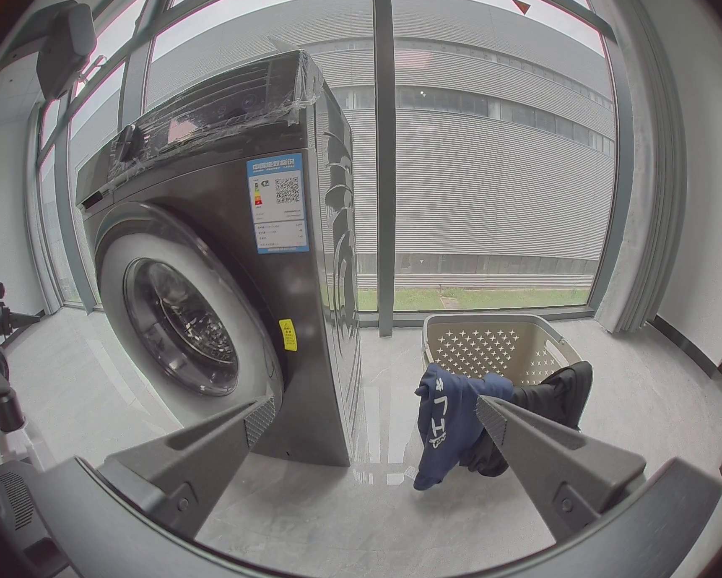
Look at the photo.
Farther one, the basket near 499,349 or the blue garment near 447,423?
the basket
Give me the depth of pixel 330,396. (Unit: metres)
0.358 metres
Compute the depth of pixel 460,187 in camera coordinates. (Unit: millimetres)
905 millimetres
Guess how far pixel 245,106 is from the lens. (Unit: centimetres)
17.6 centimetres
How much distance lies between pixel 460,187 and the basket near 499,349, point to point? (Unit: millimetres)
736 millimetres
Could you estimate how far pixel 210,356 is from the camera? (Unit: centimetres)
45.8 centimetres
